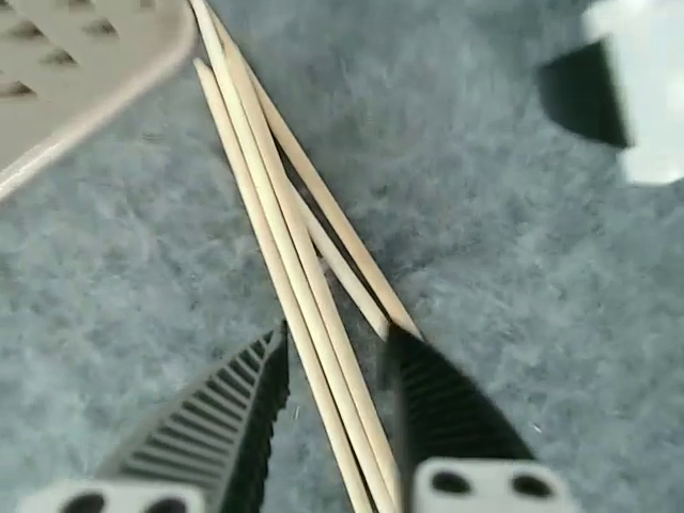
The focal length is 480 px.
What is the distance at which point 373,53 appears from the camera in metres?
0.18

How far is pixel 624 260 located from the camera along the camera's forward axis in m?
0.17

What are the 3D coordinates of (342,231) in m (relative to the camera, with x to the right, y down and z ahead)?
(0.001, -0.010, 0.171)

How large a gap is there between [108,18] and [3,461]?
0.16 meters

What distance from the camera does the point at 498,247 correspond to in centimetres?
17.3

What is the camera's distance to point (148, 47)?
0.17 metres

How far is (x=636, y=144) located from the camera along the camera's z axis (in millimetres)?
174

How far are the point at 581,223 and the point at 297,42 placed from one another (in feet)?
0.41

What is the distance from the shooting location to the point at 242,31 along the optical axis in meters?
0.18

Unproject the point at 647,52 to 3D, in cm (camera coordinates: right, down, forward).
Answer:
(11.3, -7.5, 17.7)

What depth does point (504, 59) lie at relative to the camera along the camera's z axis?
180 mm

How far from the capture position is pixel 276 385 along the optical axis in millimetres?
111

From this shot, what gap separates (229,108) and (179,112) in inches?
0.87

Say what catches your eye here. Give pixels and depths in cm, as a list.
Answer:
- wooden chopsticks (280, 230): 16.8 cm

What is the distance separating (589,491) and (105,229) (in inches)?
7.62
